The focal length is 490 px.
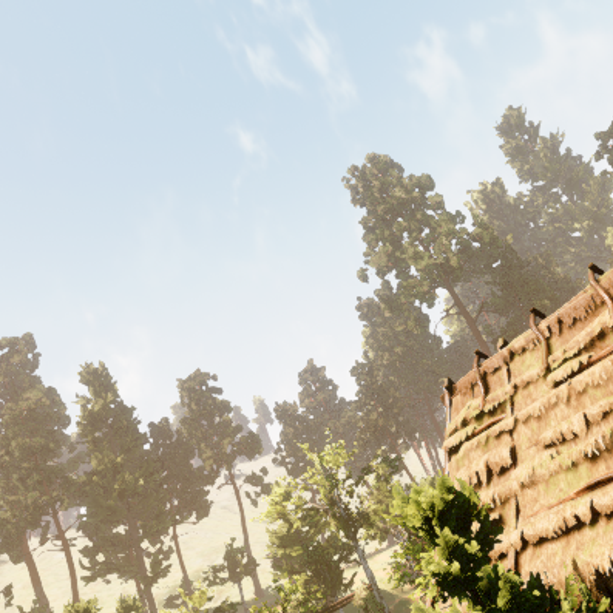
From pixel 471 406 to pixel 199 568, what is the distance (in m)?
82.3

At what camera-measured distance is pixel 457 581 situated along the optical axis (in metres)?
5.78

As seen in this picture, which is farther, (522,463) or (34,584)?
(34,584)

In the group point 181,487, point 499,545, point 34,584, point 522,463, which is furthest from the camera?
point 181,487

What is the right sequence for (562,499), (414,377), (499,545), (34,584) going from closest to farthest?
(562,499) → (499,545) → (34,584) → (414,377)

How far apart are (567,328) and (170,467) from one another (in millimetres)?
57911

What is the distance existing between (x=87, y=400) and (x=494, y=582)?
63441 mm

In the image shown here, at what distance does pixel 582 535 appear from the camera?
7158mm

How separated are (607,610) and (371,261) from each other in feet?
203

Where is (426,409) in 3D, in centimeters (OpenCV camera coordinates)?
(1843, 1577, 7249)

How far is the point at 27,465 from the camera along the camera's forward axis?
174 feet

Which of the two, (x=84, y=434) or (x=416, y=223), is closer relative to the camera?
(x=84, y=434)

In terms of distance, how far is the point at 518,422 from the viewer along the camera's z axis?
1007 centimetres

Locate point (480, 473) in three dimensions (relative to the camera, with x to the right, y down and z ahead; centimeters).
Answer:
(373, 356, 1002)

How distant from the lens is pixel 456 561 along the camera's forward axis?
19.2 feet

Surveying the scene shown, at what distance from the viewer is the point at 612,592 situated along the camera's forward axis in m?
6.46

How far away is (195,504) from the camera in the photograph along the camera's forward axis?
61.1m

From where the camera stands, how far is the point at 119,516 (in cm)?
5598

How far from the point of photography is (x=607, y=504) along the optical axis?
6.91 metres

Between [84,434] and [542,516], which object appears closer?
[542,516]

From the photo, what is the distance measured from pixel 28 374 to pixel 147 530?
31211mm

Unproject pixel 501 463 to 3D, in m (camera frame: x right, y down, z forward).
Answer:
(4.02, 3.25, 9.66)

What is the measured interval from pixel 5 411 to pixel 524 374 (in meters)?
61.1
